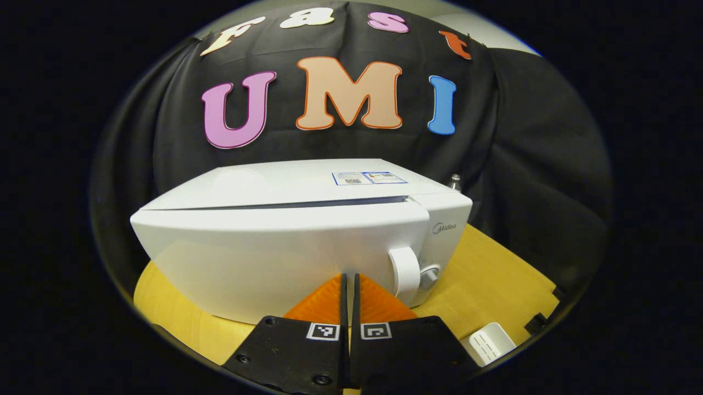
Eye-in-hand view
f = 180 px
The estimated depth of point (368, 301) from the camera is ten centimetres.
From the lens, point (295, 82) is about forty-one centimetres away.
Measured from the camera, point (458, 162) sits behind point (344, 178) by thirty-eight centimetres.
The camera sees point (428, 265) at a depth of seventeen centimetres.
Going straight from point (428, 265) to point (368, 301) covers eleven centimetres.
Of point (435, 299) and point (358, 120), the one farther from the camera is point (358, 120).
